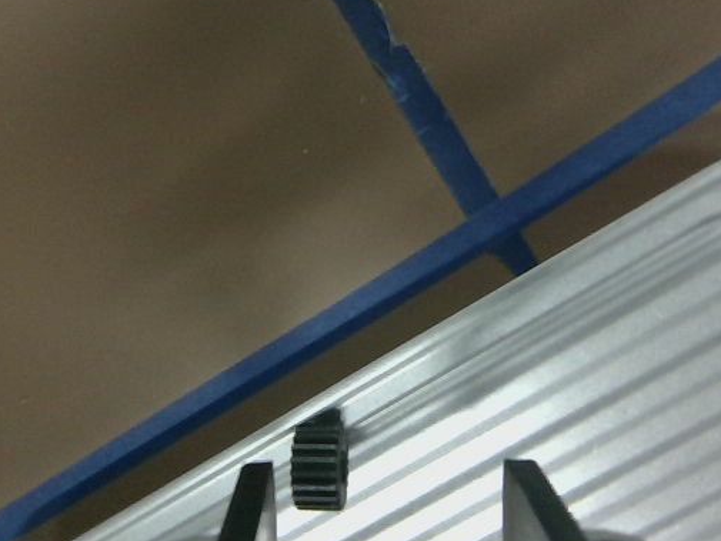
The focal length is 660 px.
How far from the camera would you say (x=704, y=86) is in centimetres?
16.8

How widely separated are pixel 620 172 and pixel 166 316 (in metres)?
0.13

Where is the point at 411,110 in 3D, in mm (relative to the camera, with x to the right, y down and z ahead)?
(13, -41, 170)

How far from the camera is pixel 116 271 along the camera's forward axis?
17.8 centimetres

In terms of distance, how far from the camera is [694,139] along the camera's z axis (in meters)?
0.17

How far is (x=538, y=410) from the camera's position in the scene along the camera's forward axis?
18.1 centimetres

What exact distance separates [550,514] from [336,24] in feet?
0.40

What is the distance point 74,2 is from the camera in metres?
0.17

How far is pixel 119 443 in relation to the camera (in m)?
0.19

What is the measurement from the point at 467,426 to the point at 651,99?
0.322ft

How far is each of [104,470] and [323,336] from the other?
75 millimetres

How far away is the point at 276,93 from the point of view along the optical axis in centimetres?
17.0

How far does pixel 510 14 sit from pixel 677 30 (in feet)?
0.14

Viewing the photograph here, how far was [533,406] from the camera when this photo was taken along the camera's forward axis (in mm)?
181

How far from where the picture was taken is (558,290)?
0.572 feet

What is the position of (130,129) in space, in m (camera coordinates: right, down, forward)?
(-0.061, -0.037, 0.172)

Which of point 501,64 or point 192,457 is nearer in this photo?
point 501,64

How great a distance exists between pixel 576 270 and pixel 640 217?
2.1 cm

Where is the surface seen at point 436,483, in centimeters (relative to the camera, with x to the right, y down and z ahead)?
(2.1, 5.9, 18.5)
